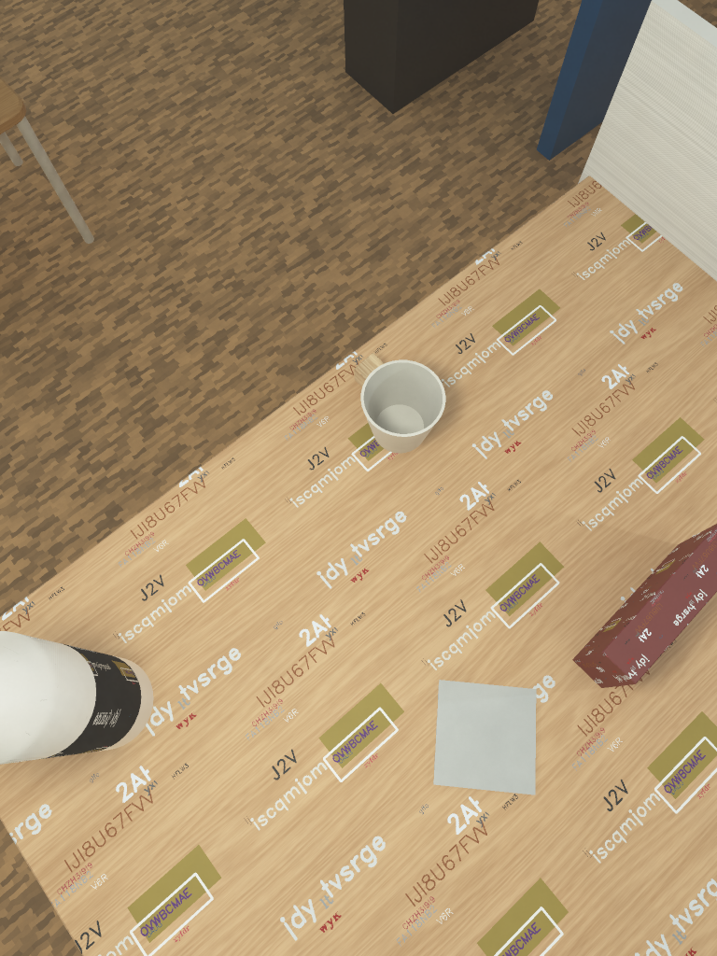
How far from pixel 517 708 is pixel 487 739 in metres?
0.043

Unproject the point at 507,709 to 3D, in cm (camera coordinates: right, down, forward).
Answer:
(14.7, 22.9, 67.6)

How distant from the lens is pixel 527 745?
0.665 meters

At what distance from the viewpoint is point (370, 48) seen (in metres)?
2.012

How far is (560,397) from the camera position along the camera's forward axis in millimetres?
790

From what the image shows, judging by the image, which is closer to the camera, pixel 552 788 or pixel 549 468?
pixel 552 788

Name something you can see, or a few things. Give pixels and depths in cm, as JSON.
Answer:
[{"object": "tile", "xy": [485, 738], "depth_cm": 66.8}]

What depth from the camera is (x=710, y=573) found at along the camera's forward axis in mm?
629

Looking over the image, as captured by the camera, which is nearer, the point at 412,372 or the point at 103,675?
the point at 103,675

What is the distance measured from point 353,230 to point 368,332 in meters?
0.344

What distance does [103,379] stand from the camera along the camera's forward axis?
184.2 cm

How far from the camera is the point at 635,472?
0.759 meters

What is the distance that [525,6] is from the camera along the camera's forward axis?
7.115 ft

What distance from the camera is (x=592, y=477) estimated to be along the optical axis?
0.758m

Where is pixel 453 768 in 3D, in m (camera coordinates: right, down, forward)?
(0.091, 0.280, 0.659)

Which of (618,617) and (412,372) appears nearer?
(618,617)

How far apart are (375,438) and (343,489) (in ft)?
0.222

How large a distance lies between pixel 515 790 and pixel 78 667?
415mm
